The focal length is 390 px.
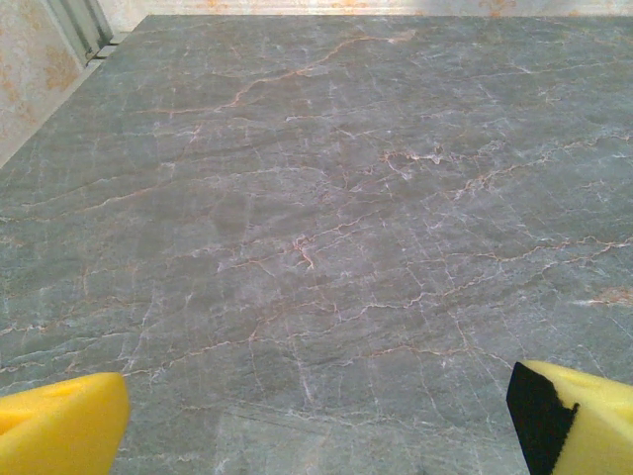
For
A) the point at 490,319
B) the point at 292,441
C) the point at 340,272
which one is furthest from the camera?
the point at 340,272

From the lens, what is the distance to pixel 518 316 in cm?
17.9

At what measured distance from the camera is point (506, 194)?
0.226m

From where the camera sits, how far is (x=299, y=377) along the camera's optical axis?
16.7 centimetres

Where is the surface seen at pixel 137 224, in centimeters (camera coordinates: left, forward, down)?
(10.3, 22.9, -0.8)

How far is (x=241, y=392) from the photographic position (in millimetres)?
165

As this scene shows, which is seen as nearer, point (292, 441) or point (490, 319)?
point (292, 441)

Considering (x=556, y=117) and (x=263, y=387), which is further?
(x=556, y=117)

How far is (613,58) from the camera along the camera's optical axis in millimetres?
310

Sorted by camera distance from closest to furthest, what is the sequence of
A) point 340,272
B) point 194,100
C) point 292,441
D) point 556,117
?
point 292,441
point 340,272
point 556,117
point 194,100

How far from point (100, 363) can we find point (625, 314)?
24.1 centimetres

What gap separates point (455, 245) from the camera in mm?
205

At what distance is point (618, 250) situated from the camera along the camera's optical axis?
7.77 inches

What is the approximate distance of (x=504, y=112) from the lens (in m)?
0.274

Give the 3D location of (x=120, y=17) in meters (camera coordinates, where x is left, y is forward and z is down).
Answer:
(0.211, 0.425, -0.244)

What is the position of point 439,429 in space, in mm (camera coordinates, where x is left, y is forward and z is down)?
(-50, 151, 75)

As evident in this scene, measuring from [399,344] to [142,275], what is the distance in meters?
0.135

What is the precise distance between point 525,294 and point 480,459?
0.080m

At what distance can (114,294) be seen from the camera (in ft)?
0.655

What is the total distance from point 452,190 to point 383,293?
0.084m

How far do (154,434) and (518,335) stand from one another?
0.529 feet

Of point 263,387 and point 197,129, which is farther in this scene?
point 197,129

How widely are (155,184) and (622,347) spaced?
0.859ft
